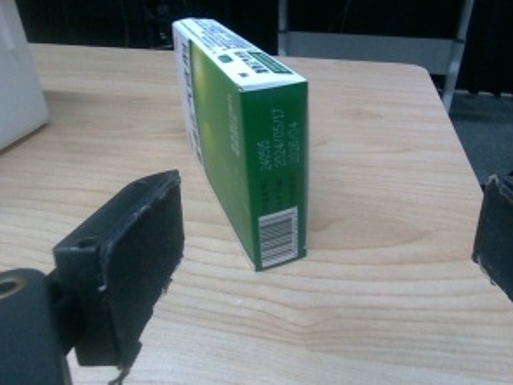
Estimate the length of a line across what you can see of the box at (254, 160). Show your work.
True size ~ 11.9 cm
Edge pixels: (236, 35), (270, 267)
Size in the image = sqrt((270 - 236)**2 + (267 - 35)**2) = 234 px
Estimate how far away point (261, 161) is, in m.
0.154
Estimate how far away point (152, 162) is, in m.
0.272
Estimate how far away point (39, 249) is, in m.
0.195
